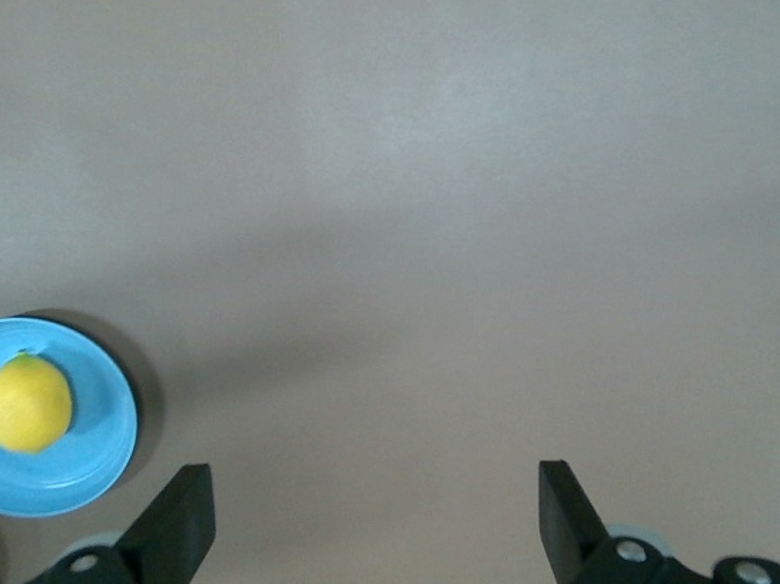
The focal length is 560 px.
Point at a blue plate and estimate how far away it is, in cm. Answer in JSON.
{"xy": [102, 427], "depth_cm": 54.3}
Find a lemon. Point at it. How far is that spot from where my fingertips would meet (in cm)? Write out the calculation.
Where the fingertips would meet: at (377, 470), depth ≈ 16.4 cm
Lemon: at (27, 404), depth ≈ 48.7 cm
Forward = object depth - fingertip depth = 48.7 - 16.4 = 32.3 cm
Right of the fingertips ≈ -33.2 cm
Down from the fingertips ≈ 6.1 cm
Total distance = √(forward² + right² + down²) = √(32.3² + (-33.2)² + 6.1²) = 46.7 cm
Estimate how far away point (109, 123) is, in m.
0.502
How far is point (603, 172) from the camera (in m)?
0.540
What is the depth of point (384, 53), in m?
0.506
